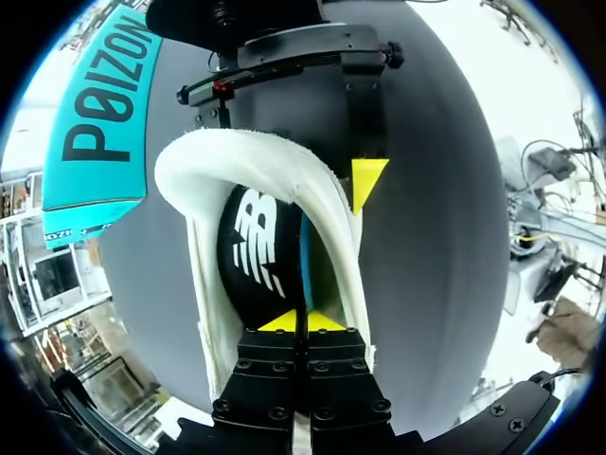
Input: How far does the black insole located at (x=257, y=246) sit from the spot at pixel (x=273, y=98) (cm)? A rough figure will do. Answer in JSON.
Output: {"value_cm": 13}
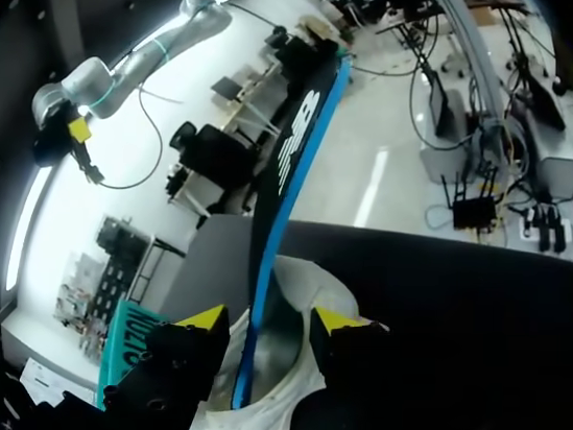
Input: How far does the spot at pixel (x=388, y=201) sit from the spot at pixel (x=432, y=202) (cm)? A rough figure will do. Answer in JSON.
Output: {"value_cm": 33}
